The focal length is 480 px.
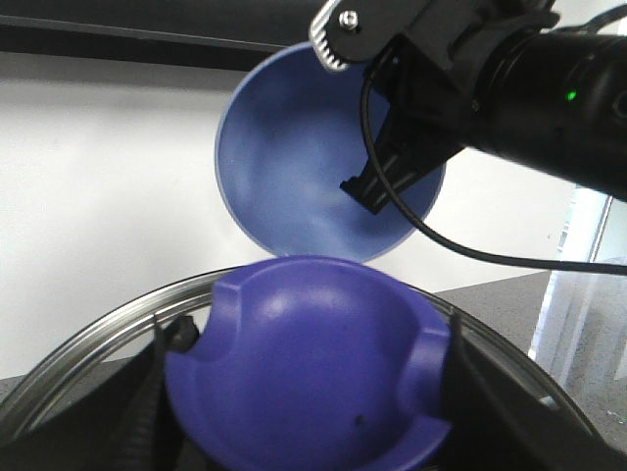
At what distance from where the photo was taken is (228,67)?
400 mm

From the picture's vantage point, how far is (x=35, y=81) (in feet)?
1.302

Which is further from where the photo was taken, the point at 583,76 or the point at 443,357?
the point at 583,76

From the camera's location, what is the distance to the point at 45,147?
0.417 metres

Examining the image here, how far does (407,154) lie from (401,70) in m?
0.042

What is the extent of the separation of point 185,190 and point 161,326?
1.314 feet

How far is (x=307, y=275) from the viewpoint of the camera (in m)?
0.119

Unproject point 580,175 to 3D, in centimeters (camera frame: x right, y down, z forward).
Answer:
(9.7, -1.5, 17.8)

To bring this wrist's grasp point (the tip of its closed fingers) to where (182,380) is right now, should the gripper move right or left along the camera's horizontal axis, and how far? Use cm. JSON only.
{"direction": "left", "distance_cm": 2.4}

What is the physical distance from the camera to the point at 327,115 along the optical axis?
0.326 meters

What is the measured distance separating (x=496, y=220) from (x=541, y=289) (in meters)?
0.134

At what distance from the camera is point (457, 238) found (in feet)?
2.279

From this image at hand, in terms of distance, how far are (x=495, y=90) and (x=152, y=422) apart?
0.574 ft

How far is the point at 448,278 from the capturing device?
712 mm

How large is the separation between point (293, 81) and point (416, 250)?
16.45 inches

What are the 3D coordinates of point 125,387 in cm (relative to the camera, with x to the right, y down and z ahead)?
(-3.3, 3.0, 8.6)

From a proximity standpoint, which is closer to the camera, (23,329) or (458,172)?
(23,329)

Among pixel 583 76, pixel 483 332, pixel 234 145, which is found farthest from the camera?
pixel 234 145

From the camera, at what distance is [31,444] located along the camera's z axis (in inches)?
2.50

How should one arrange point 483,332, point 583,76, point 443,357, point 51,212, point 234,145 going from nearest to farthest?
point 443,357
point 583,76
point 483,332
point 234,145
point 51,212

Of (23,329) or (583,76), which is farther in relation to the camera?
(23,329)

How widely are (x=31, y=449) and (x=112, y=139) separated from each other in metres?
0.416

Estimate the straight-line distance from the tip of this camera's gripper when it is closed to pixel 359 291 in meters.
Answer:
0.019

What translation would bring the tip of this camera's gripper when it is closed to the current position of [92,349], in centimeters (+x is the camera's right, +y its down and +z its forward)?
(-7.8, 1.5, 5.7)

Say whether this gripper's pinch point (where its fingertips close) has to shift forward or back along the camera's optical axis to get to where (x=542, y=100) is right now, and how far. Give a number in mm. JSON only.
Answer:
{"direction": "forward", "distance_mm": 64}

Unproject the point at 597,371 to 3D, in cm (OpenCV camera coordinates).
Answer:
(32.9, 18.1, 56.7)

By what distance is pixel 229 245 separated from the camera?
531 mm
